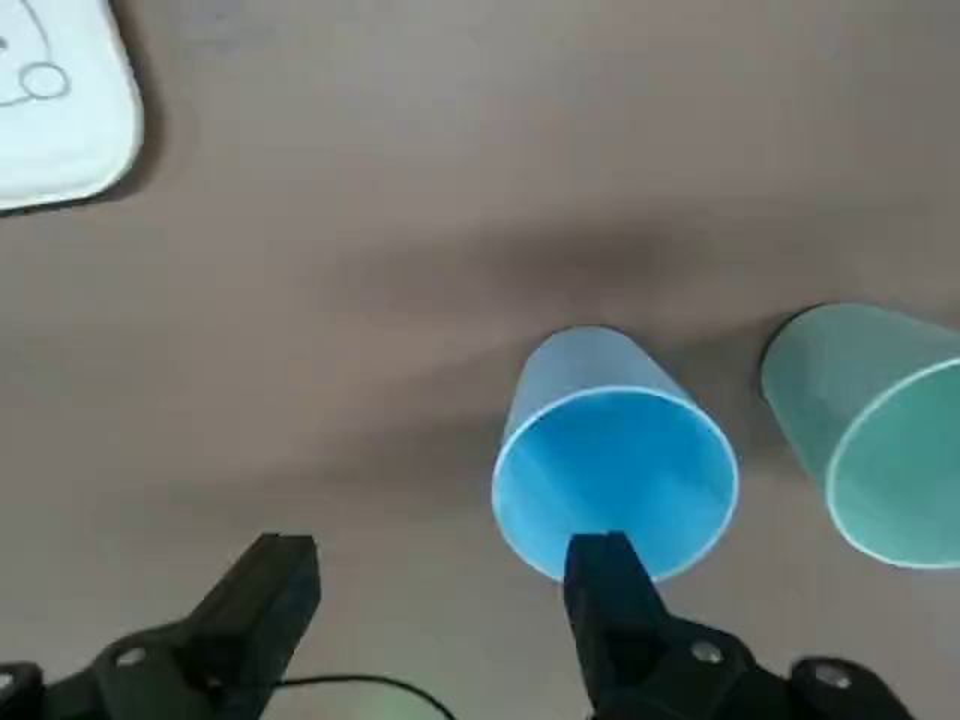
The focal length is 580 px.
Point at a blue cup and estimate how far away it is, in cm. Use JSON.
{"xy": [608, 449], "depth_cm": 24.8}
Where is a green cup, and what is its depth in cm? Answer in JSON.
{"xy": [861, 378], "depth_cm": 17.8}
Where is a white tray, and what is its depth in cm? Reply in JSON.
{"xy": [71, 113], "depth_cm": 22.0}
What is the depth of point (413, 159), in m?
0.22
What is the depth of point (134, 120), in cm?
21.5
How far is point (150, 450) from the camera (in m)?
0.28
